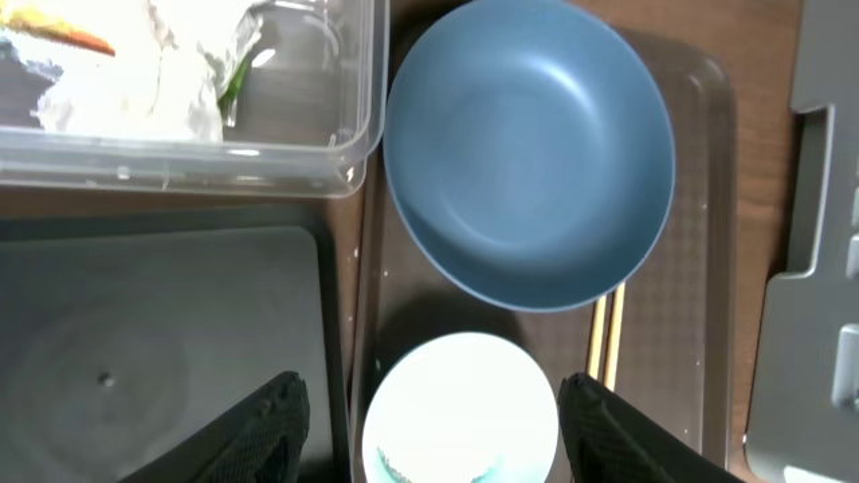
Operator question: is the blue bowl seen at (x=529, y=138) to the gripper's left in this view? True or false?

false

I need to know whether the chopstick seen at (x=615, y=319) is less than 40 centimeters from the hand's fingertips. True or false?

true

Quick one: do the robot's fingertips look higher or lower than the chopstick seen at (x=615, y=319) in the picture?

lower

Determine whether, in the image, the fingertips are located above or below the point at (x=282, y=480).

above

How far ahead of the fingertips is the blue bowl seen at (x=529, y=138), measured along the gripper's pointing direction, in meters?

0.25

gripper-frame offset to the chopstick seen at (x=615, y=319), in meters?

0.14 right / 0.13 down / 0.20 forward

